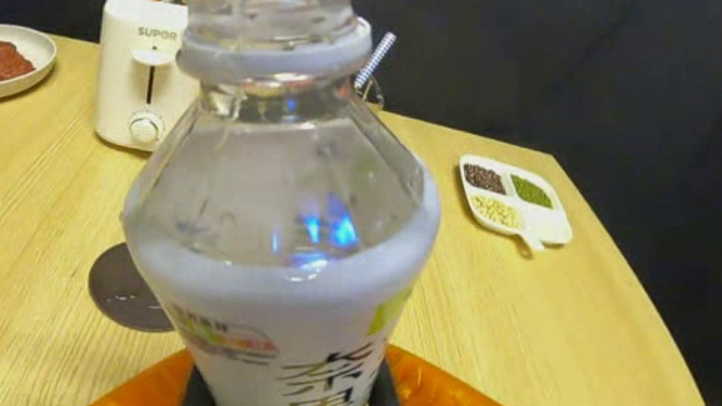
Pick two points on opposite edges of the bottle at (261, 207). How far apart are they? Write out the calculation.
Actual span ≈ 5.3 cm
Edge pixels: (142, 172), (429, 257)
Apparent span = √((429 - 142)² + (257 - 172)²) = 299 px
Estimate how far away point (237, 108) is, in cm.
7.7
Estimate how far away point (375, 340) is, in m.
0.090
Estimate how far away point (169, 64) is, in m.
0.419
